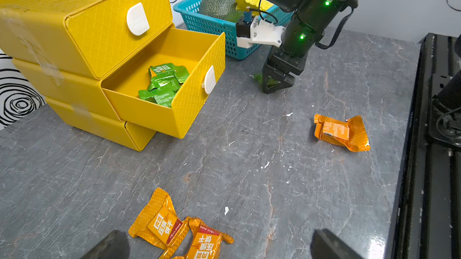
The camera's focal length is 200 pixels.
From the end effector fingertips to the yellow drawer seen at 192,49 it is 35.5 cm.
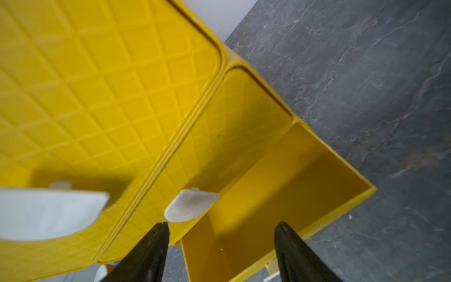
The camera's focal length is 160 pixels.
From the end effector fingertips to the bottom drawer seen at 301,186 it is 11.1 cm.
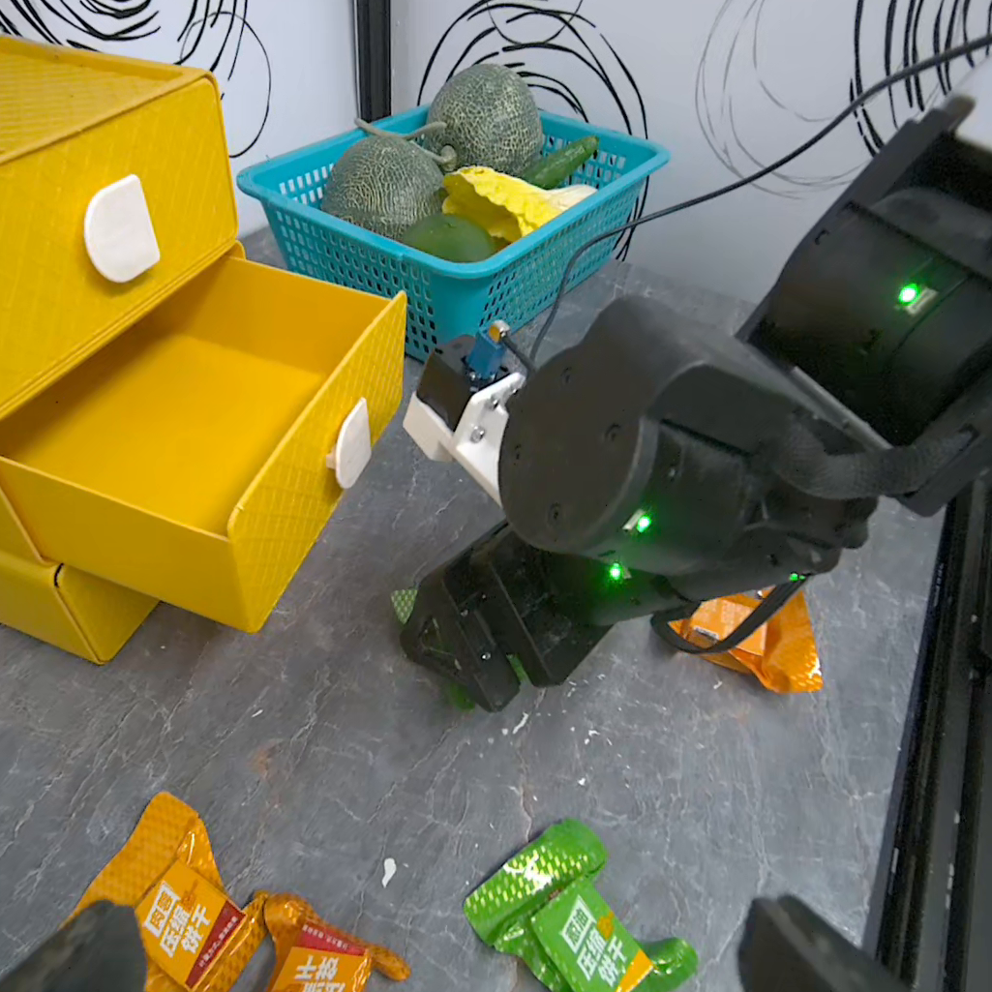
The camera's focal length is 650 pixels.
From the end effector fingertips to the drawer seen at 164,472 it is 29.7 cm.
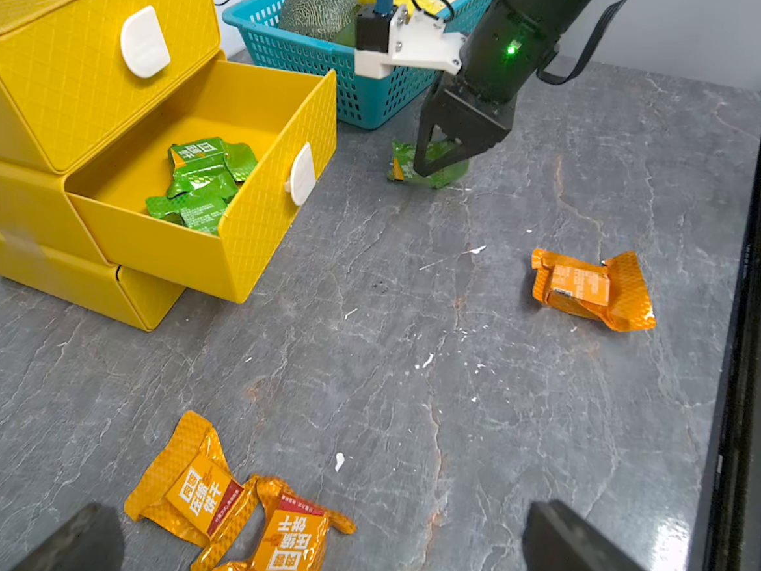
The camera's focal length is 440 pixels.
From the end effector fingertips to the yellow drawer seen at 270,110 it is 35.3 cm.
